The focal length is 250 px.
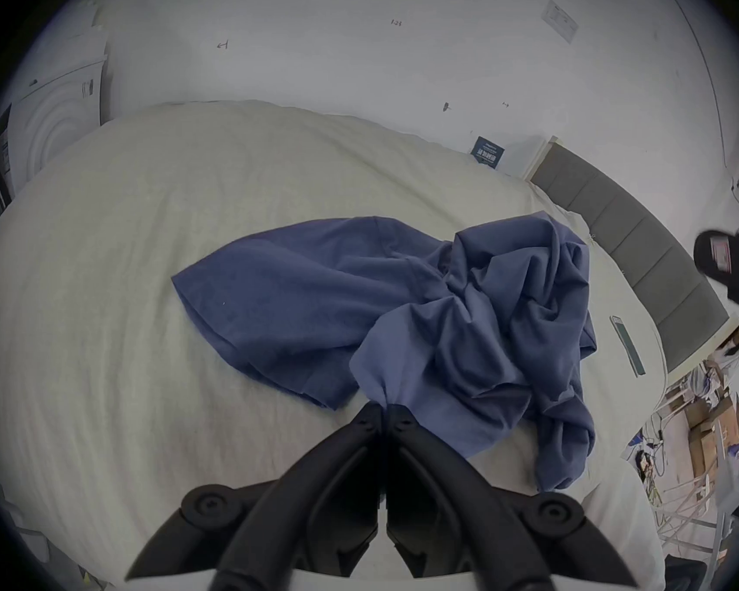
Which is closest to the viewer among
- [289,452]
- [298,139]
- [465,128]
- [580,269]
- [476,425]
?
[289,452]

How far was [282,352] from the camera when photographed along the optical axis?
0.153 m

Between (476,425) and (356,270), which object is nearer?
(476,425)

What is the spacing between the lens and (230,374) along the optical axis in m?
0.139

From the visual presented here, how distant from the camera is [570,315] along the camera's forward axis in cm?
15.6

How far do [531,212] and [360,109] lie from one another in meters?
0.772

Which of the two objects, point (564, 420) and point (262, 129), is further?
point (262, 129)

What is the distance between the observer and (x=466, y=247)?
241 mm

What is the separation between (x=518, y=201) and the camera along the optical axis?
640 millimetres

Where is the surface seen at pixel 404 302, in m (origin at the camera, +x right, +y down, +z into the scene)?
(0.029, 0.006, 0.205)

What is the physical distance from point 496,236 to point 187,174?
404mm

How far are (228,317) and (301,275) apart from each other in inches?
2.56

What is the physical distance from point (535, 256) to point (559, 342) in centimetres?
7.7

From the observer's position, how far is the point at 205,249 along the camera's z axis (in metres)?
0.194

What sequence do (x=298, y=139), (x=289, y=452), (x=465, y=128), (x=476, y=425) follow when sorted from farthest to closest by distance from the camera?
(x=465, y=128)
(x=298, y=139)
(x=476, y=425)
(x=289, y=452)

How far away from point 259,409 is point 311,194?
25.6cm

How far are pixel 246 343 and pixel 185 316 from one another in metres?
0.060

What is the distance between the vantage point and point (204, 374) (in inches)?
5.24

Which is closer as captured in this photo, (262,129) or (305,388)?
(305,388)

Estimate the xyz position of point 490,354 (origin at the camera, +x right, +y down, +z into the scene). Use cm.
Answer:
(8.1, 3.9, 14.8)

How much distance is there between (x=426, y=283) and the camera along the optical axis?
0.701 ft

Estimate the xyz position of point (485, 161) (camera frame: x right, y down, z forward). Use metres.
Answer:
(0.584, -0.703, 1.064)

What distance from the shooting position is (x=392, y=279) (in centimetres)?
21.7
